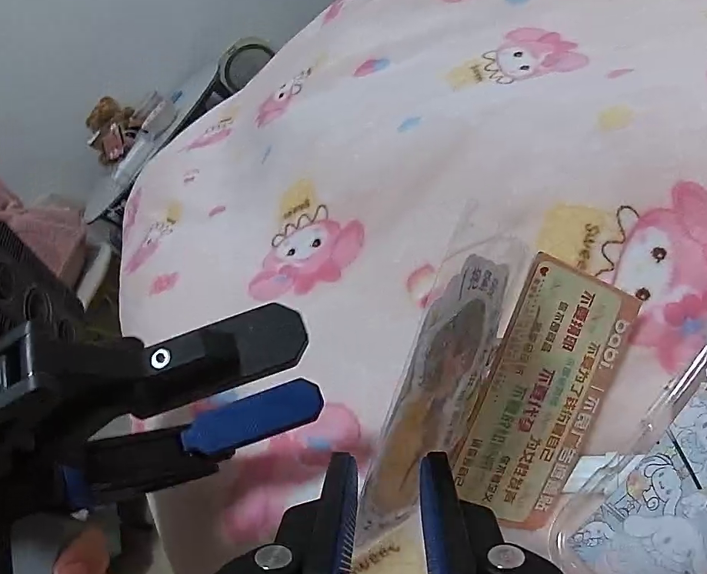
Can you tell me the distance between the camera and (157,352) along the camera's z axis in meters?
0.114

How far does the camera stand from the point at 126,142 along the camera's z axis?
1.379 m

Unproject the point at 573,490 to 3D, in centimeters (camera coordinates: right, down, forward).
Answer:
(8.8, 8.0, 16.2)

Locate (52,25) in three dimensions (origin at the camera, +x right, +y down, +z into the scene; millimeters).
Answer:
(-1122, -1005, 1302)

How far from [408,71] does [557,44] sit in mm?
114

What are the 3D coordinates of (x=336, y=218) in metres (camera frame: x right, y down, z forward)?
(-0.011, -0.045, 0.305)

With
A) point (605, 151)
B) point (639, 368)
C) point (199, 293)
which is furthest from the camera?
point (199, 293)

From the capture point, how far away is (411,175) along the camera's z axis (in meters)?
0.273

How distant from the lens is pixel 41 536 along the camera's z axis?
0.390ft

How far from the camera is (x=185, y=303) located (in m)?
0.322

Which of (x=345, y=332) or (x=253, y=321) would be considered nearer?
(x=253, y=321)

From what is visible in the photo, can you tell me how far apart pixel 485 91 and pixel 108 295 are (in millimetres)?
1256

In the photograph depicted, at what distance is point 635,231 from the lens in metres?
0.184

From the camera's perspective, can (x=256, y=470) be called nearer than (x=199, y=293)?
Yes

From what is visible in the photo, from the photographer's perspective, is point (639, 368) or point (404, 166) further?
point (404, 166)

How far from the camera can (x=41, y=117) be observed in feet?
4.841

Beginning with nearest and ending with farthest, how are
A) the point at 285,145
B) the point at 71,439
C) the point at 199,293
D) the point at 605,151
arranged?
the point at 71,439 < the point at 605,151 < the point at 199,293 < the point at 285,145

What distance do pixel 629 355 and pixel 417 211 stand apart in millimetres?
140

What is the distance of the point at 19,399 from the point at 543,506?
0.600ft

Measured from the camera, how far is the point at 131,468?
6.66 inches

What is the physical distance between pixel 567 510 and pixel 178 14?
1872 millimetres

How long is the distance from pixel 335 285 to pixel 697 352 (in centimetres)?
19.8

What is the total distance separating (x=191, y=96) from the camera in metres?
1.338
